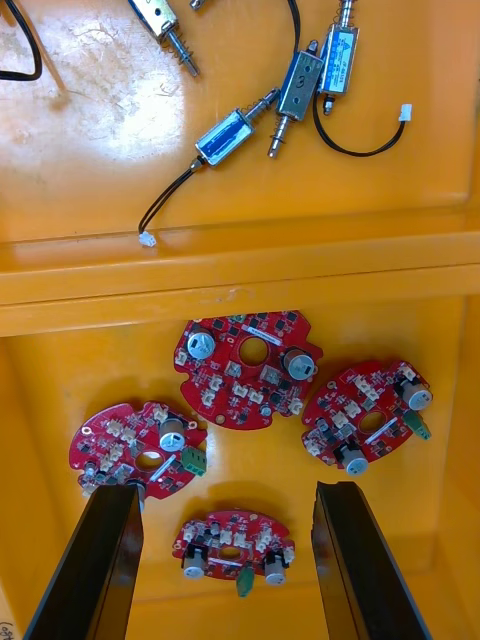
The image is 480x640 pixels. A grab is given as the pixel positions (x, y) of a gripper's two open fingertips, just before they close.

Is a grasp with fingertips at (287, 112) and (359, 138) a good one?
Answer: No

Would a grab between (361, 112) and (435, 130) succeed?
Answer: Yes

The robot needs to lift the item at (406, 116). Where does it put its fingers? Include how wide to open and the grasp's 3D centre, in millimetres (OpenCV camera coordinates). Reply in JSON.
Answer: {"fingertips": [[370, 112], [426, 131]], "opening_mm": 34, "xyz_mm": [94, -105, 217]}

